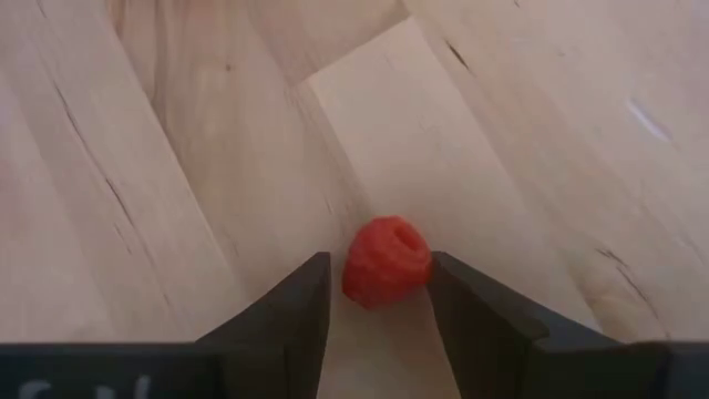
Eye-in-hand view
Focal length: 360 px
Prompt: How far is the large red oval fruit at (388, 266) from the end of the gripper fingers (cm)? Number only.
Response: 1.3

